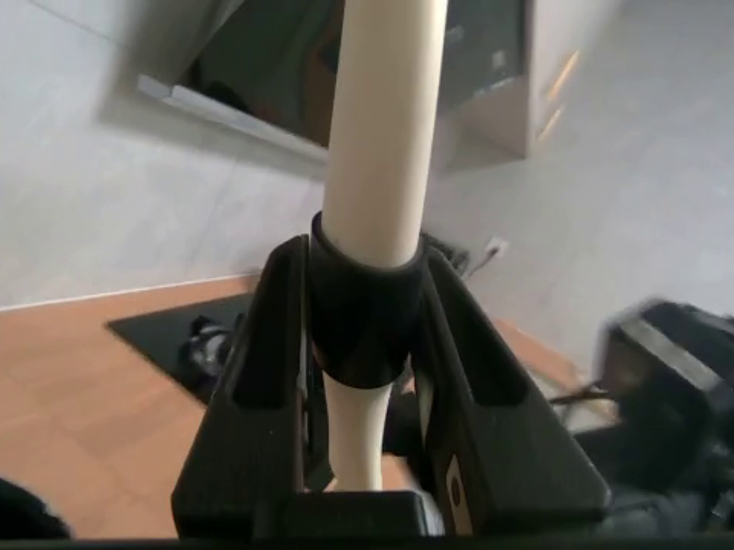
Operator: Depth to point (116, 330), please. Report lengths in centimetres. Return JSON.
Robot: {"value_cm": 72.3}
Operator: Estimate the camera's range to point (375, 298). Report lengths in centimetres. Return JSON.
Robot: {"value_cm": 9.5}
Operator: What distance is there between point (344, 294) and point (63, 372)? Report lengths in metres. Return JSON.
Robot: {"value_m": 0.628}
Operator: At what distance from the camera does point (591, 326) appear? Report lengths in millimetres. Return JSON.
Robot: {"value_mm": 2067}
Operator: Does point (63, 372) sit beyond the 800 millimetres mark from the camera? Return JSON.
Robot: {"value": false}
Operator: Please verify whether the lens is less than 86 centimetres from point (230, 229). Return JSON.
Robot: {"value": false}
